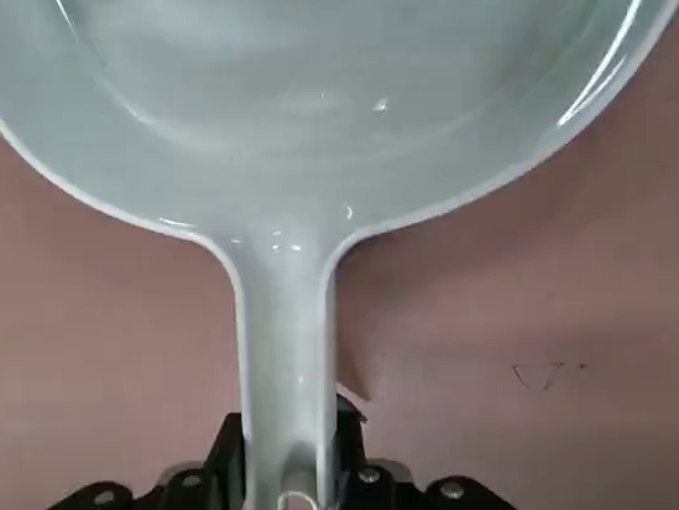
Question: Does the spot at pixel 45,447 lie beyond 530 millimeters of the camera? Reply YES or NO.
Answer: NO

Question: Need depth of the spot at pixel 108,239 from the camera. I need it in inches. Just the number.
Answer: 8.4

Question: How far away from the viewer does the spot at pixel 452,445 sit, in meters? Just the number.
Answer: 0.235

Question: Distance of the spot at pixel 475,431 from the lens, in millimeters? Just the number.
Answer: 231

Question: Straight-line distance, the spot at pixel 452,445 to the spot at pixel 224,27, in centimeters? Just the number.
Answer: 21.4

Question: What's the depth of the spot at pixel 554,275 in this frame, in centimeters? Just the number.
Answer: 20.5

